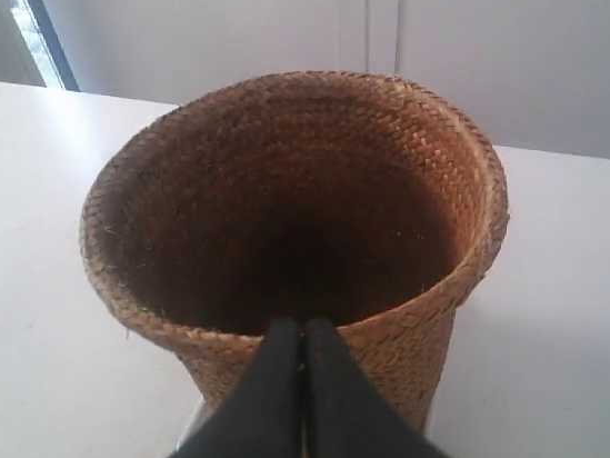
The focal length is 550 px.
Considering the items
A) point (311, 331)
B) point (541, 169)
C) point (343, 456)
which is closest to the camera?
point (343, 456)

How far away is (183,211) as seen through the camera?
16.95 inches

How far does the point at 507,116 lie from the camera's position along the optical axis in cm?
121.4

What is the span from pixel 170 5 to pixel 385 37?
52.2 cm

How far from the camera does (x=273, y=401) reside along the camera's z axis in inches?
3.30

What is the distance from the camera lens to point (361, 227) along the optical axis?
0.508 metres

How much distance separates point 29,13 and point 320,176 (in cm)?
130.6

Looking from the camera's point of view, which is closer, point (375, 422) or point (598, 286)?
point (375, 422)

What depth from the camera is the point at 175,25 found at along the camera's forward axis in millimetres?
1336

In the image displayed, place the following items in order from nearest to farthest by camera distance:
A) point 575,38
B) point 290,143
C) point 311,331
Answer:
point 311,331 → point 290,143 → point 575,38

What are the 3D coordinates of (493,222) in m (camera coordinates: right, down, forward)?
(0.102, -0.003, 0.299)

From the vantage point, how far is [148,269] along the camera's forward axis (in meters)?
0.387

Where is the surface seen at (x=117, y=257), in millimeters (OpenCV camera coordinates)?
(-116, 17, 338)

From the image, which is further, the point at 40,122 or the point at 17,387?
the point at 40,122

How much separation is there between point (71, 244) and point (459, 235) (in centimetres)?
46.5

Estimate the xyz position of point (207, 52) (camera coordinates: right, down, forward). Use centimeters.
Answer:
(-24.6, -44.4, 136.9)

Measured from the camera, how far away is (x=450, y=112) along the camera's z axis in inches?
14.86

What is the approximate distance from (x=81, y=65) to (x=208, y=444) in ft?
5.522

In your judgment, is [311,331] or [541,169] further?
[541,169]

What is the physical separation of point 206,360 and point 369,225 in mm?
269

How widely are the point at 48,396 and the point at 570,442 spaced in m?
0.453

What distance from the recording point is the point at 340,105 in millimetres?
439

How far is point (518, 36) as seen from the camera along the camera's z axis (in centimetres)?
108.0
